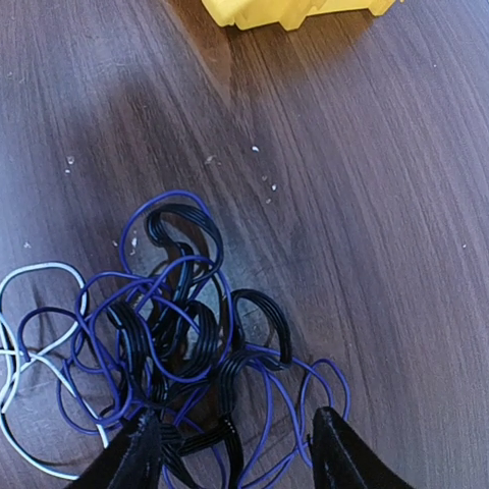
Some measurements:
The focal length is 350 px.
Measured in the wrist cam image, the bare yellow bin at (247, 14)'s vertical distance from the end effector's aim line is 0.13 m up.
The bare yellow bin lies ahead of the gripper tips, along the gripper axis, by 0.13 m.
